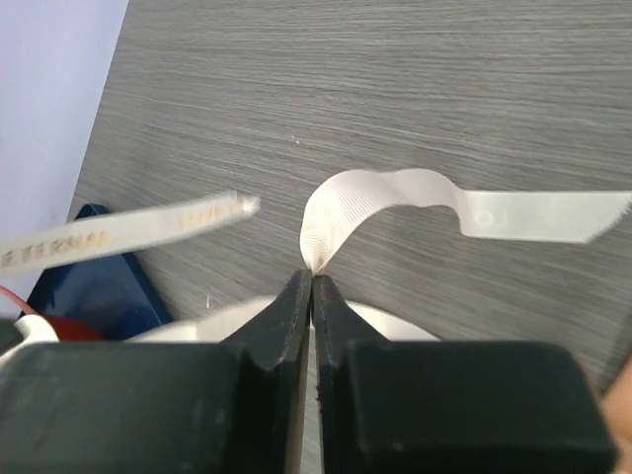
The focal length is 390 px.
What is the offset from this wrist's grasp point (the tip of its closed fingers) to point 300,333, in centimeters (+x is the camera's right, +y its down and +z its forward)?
(-0.1, 0.4, -6.0)

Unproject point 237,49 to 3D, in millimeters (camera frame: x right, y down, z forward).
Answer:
(-68, -158, 326)

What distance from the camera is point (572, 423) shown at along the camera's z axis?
0.099ft

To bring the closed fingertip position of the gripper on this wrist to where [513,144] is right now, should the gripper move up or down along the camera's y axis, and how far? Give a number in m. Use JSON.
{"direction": "up", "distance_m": 0.068}

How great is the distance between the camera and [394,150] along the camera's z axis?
0.800ft

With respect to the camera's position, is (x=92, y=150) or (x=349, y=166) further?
(x=92, y=150)

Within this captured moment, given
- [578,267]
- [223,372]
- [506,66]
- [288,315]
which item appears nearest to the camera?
[223,372]

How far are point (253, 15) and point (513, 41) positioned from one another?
0.21m

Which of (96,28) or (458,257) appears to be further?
(96,28)

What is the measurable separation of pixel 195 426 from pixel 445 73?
0.24 metres

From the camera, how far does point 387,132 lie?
0.812ft

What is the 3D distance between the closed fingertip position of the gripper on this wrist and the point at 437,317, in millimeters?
104

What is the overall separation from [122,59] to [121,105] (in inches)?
2.09

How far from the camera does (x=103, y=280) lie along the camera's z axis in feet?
1.26

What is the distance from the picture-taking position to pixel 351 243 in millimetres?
252

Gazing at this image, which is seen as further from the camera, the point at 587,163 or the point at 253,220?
the point at 253,220

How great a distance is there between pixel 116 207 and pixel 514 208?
1.180ft

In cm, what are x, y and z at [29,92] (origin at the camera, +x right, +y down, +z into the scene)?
(-31.6, -15.8, 41.9)

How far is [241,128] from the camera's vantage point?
1.026 feet

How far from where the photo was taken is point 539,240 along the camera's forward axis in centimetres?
19.8

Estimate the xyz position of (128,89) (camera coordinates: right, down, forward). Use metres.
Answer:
(-0.197, -0.154, 0.401)

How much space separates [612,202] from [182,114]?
329 mm

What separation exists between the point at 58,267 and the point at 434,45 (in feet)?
1.45

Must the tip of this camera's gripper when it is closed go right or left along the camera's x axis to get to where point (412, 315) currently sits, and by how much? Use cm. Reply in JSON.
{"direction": "right", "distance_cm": 5.9}

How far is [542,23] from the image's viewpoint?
209mm

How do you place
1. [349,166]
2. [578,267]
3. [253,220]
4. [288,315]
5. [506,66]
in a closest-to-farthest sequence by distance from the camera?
[288,315], [578,267], [506,66], [349,166], [253,220]

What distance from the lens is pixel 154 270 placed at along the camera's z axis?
347 millimetres
